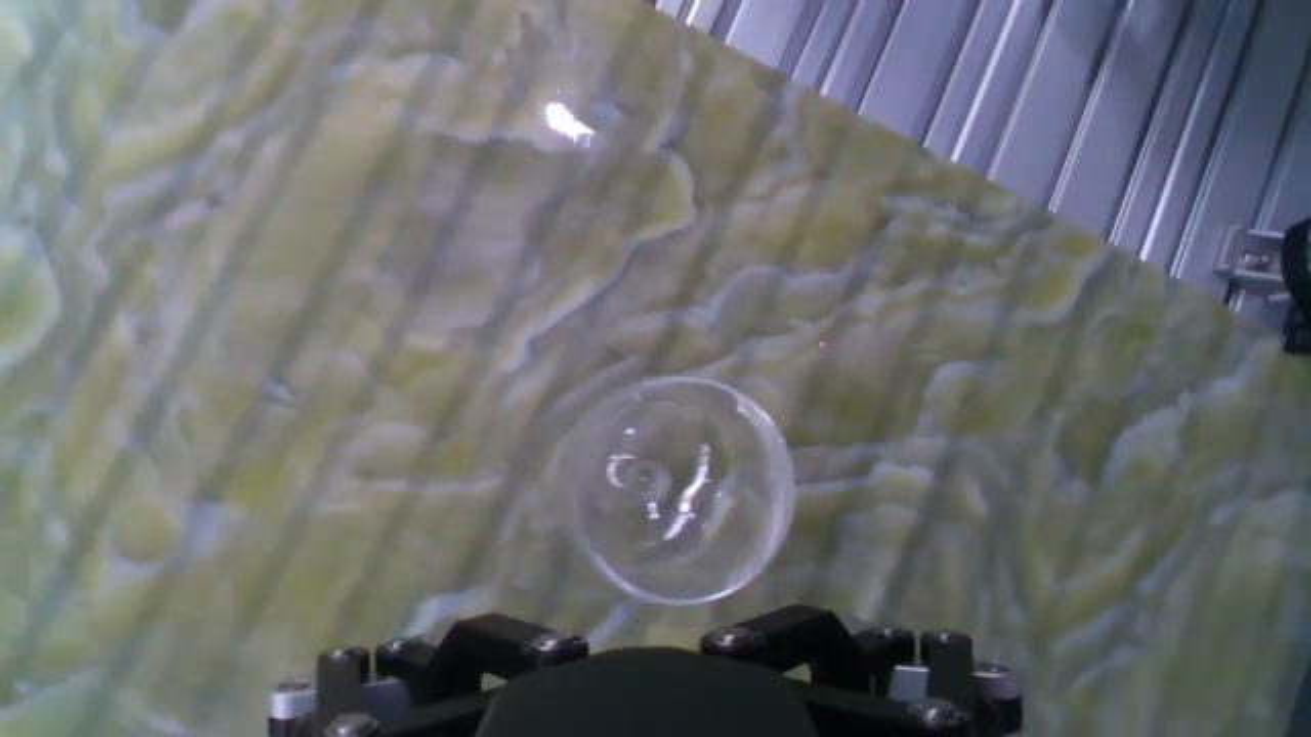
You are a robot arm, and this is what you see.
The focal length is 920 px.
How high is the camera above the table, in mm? 452 mm
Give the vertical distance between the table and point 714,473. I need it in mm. 16 mm
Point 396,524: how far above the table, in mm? 0 mm
